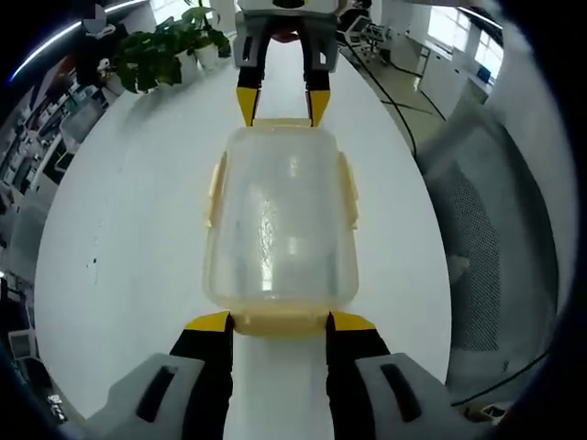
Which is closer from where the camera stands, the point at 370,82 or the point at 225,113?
the point at 225,113

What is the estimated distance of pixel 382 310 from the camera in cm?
18.5

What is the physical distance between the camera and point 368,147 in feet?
0.925

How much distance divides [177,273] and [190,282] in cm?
2.5

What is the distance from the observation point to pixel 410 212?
23.1cm

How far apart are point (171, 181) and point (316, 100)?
260mm

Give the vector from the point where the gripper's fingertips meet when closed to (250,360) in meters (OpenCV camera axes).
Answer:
(-0.040, 0.102, 0.048)

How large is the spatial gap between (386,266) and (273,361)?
0.168 meters

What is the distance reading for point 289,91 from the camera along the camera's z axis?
0.367 metres

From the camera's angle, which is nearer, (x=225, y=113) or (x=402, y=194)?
(x=402, y=194)

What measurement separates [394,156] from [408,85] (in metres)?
2.477

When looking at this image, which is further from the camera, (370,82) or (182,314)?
(370,82)

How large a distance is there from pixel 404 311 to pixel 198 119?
49.8 cm

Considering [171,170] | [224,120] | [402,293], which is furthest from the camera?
[224,120]

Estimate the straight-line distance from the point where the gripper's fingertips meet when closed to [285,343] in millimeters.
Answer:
96

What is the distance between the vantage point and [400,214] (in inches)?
9.10

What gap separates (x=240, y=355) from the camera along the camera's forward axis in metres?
0.175

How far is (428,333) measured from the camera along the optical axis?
16.4cm

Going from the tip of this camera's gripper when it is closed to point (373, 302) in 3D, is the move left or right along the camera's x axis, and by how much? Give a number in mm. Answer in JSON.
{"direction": "right", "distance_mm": 97}

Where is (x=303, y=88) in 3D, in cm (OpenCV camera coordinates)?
(3.1, -30.8, 37.0)

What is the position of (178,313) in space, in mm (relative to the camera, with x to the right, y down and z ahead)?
(-140, 114, 196)

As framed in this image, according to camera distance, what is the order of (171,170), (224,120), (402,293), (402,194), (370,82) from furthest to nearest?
(370,82) > (224,120) > (171,170) > (402,194) > (402,293)

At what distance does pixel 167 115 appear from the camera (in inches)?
15.24

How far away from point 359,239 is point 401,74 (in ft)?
9.729

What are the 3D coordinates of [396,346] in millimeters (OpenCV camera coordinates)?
(123, 142, 165)

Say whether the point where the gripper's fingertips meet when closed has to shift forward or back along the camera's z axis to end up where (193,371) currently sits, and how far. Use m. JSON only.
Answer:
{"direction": "back", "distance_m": 0.076}

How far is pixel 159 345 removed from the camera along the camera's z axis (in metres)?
0.177
